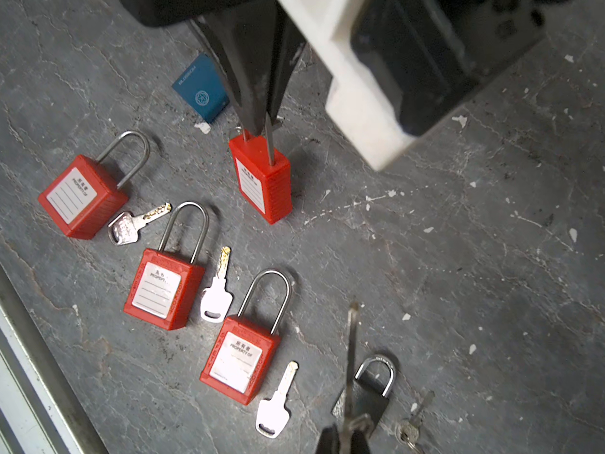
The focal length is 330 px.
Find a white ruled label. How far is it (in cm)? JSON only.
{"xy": [157, 287], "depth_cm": 23.0}
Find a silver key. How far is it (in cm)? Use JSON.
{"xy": [125, 225], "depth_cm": 25.4}
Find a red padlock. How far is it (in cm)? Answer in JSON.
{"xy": [83, 197], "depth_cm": 23.8}
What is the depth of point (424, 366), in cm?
23.4
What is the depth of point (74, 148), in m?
0.26
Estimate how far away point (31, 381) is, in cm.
25.3
